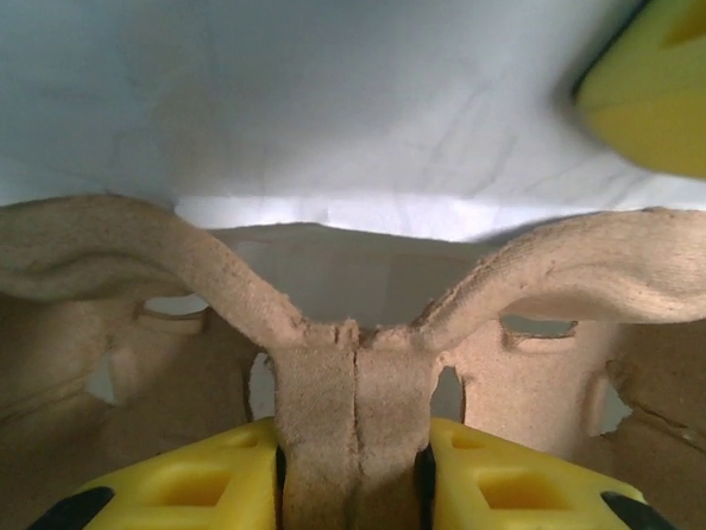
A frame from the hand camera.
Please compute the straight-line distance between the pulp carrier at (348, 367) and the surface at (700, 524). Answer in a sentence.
The distance from the pulp carrier at (348, 367) to the surface at (700, 524) is 10.1 centimetres.
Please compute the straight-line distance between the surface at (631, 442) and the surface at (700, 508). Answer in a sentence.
The distance from the surface at (631, 442) to the surface at (700, 508) is 1.9 centimetres.
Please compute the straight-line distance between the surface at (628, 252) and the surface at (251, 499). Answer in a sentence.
The distance from the surface at (628, 252) to the surface at (251, 499) is 6.8 centimetres.
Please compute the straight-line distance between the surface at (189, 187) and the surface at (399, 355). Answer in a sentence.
The distance from the surface at (189, 187) to the surface at (399, 355) is 4.0 centimetres.
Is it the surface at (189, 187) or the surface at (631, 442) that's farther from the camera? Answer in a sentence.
Of the two, the surface at (189, 187) and the surface at (631, 442), the farther is the surface at (631, 442).
